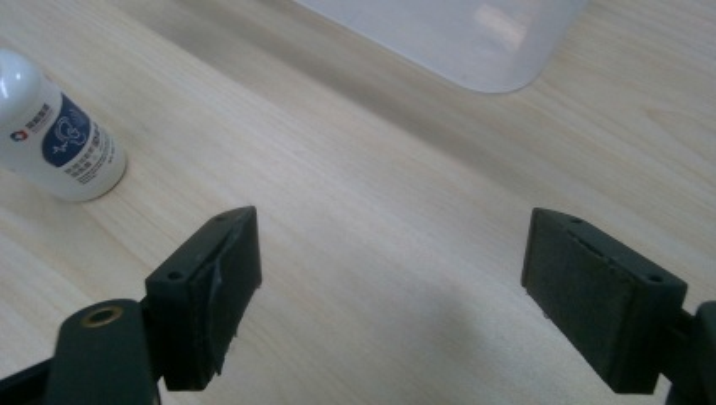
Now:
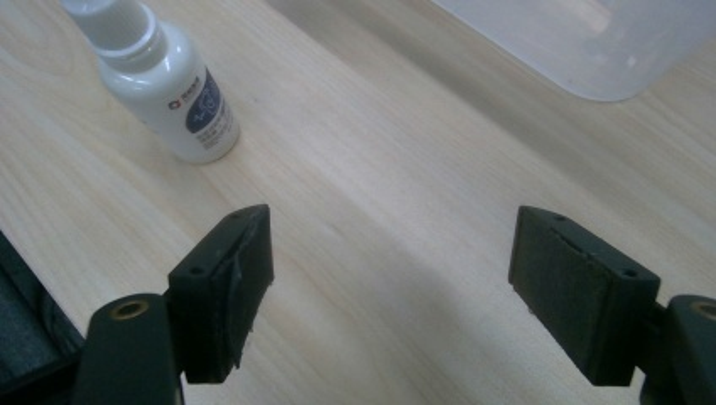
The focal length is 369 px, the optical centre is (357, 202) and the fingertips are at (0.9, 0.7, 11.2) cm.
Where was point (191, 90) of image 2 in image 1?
[38, 119]
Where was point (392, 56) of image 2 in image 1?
[287, 71]
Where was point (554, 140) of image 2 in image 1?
[455, 136]
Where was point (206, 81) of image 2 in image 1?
[63, 109]
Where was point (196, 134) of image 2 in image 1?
[63, 167]
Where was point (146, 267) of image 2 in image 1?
[16, 323]
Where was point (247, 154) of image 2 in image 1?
[136, 185]
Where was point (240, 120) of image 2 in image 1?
[128, 151]
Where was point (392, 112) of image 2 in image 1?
[289, 125]
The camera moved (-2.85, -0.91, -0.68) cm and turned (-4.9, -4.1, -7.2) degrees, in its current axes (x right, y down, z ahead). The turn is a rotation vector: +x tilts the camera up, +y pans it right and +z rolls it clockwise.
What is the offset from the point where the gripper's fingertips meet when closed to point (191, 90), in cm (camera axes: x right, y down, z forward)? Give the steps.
Same point in image 1: (38, 119)
Lens distortion: small
With the camera's turn undone = (38, 119) rotated by (4.9, 4.1, 7.2) degrees = (88, 54)
Shift in x = 88 - 191 = -103 px
Pixels from centre = 88 - 357 = -269 px
Depth = (focal length * move right - pixels from centre * move ahead) / shift = (369 * (-2.85) - (-269) * (-0.68)) / (-103) = (-1051.65 - 182.92) / (-103) = -1234.57 / (-103) = 12.0 cm
Right of the camera = (x - centre x) * depth / focal length = (191 - 357) * 12.0 / 369 = -5.4 cm
Down from the camera = (y - centre y) * depth / focal length = (90 - 202) * 12.0 / 369 = -3.6 cm
Offset = (right, down, depth) - fingertips = (-5.4, -3.6, 12.0) - (0.9, 0.7, 11.2) = (-6.3, -4.3, 0.8) cm
Is that point where the fingertips would close? no
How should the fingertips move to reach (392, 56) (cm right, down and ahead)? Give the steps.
Same point in image 1: (287, 71)
Lens distortion: small
With the camera's turn undone = (287, 71) rotated by (4.9, 4.1, 7.2) degrees = (331, 29)
Shift in x = 331 - 392 = -61 px
Pixels from centre = 331 - 357 = -26 px
Depth = (focal length * move right - pixels from centre * move ahead) / shift = (369 * (-2.85) - (-26) * (-0.68)) / (-61) = (-1051.65 - 17.68) / (-61) = -1069.33 / (-61) = 17.5 cm
Right of the camera = (x - centre x) * depth / focal length = (392 - 357) * 17.5 / 369 = 1.7 cm
Down from the camera = (y - centre y) * depth / focal length = (56 - 202) * 17.5 / 369 = -6.9 cm
Offset = (right, down, depth) - fingertips = (1.7, -6.9, 17.5) - (0.9, 0.7, 11.2) = (0.8, -7.6, 6.3) cm
Is that point where the fingertips would close? no
